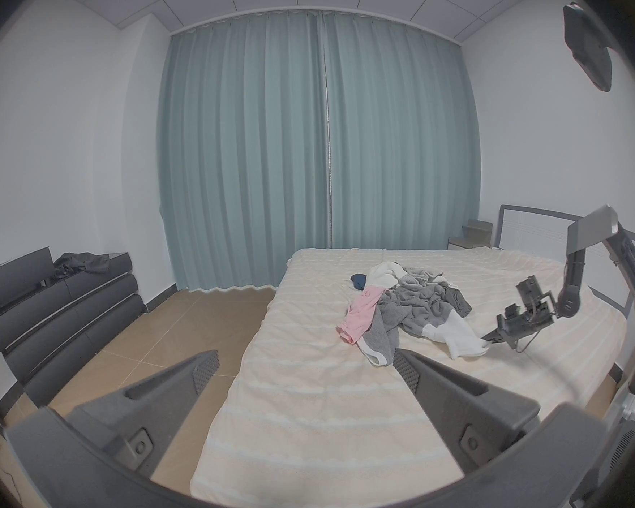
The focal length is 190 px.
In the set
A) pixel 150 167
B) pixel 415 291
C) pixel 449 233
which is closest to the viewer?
pixel 415 291

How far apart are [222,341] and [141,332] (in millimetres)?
684

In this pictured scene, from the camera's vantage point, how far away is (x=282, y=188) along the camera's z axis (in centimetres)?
151.5

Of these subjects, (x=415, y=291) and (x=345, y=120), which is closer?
(x=415, y=291)

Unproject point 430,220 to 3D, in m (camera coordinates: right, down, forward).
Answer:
(1.114, -0.334, 1.675)

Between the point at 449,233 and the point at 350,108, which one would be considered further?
the point at 449,233

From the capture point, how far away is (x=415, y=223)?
66.22 inches

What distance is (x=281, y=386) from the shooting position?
1.110 feet

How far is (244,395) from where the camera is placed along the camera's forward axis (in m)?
0.303

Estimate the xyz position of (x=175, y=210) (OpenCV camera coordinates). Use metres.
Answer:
(-1.335, -0.423, 1.457)

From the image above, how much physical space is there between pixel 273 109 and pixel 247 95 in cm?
28.0

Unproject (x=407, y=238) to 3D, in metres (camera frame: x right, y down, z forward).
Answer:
(0.858, -0.153, 1.703)

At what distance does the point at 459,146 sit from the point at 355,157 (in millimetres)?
1194

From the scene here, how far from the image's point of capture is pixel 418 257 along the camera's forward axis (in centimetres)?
126.1

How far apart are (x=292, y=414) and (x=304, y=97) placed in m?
1.929

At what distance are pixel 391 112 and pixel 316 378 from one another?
197.8 cm

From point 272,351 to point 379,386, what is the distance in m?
0.275

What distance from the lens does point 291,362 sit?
0.408m

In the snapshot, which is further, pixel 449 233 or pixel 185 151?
pixel 449 233

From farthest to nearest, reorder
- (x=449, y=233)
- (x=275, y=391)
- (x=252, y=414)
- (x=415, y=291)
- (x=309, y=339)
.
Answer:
1. (x=449, y=233)
2. (x=415, y=291)
3. (x=309, y=339)
4. (x=275, y=391)
5. (x=252, y=414)

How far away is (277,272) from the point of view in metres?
1.703

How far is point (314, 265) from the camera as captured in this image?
43.65 inches

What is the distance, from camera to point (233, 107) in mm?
1282
